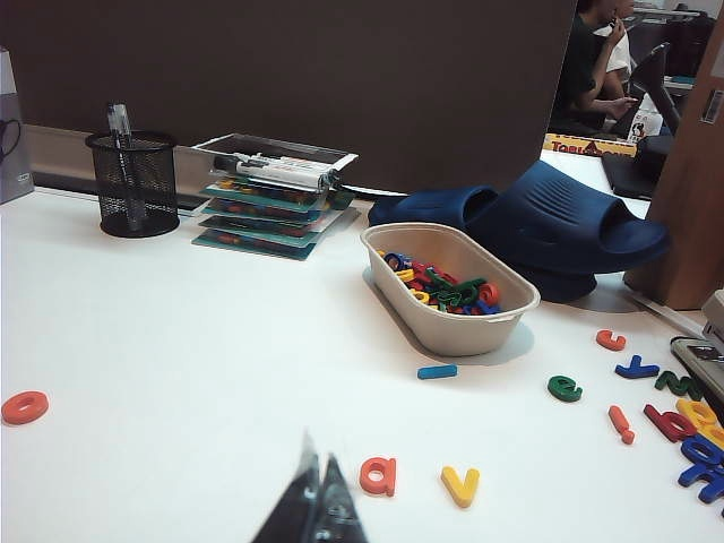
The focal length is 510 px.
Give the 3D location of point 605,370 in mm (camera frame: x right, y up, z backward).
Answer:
(192, -82, -419)

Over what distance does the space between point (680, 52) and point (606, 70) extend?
58.55 inches

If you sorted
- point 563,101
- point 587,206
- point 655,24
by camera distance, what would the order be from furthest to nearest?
point 655,24
point 563,101
point 587,206

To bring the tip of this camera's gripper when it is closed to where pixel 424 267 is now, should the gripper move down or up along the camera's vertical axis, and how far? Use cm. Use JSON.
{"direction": "up", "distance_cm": 4.0}

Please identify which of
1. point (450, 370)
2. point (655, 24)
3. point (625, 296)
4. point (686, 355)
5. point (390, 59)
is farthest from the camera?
point (655, 24)

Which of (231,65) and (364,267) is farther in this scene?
(231,65)

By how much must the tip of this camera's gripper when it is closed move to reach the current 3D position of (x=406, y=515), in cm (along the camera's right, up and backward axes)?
(3.0, -9.6, -18.4)

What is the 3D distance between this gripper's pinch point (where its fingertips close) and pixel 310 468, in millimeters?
222

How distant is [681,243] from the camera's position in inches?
19.61

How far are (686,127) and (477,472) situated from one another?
15.62 inches

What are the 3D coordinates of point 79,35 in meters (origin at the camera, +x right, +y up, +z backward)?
(-0.398, 0.323, -0.710)

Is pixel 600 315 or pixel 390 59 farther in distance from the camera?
pixel 390 59

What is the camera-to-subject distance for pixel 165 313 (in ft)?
1.43

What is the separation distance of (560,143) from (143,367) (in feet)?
3.45

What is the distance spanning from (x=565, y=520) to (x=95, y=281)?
426 millimetres

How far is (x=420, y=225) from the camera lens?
1.786 feet

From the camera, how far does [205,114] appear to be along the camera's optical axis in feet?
2.38

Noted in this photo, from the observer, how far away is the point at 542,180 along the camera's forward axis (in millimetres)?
515

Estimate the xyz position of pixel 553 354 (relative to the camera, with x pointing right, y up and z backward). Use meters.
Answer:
(0.155, -0.071, -0.433)

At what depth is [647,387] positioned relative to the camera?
0.40 m

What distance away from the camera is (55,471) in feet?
0.93

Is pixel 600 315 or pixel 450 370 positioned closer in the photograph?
pixel 450 370

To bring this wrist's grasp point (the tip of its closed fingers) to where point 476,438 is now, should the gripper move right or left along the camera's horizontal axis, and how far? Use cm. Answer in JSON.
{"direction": "right", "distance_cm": 8.0}

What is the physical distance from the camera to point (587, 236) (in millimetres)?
478

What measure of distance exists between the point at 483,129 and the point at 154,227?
1.378 ft

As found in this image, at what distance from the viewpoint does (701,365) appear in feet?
1.37

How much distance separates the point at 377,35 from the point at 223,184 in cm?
26.3
